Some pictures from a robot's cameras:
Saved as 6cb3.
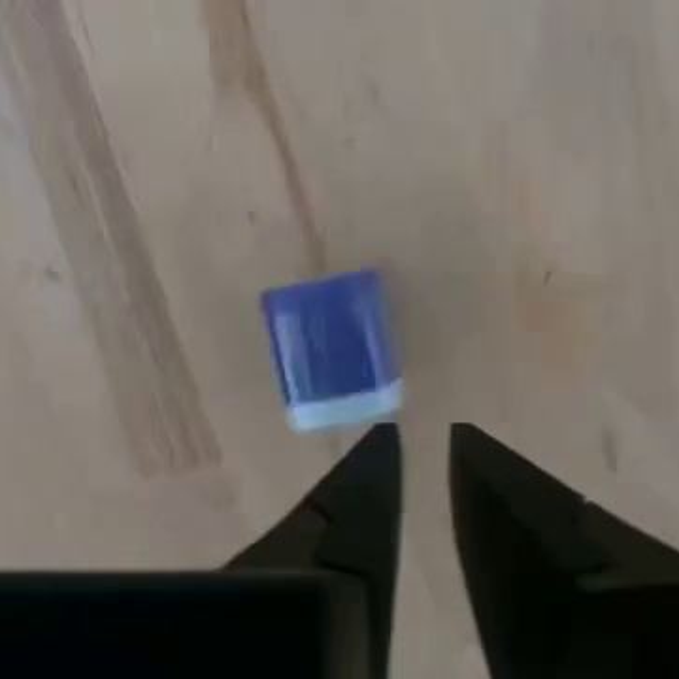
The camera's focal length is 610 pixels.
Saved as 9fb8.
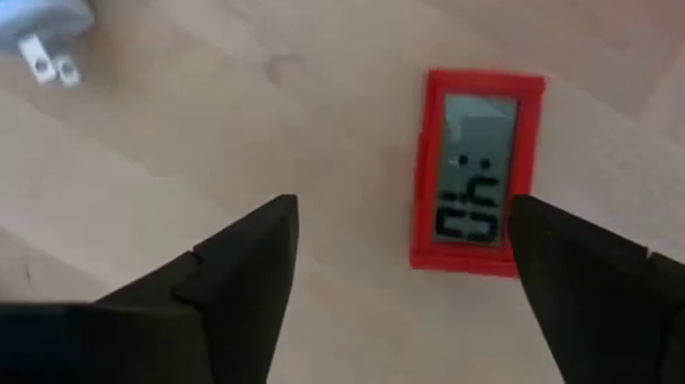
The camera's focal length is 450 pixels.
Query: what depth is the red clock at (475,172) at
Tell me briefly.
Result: 14.4 cm.
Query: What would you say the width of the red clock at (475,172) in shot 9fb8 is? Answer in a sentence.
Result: It measures about 3.6 cm.
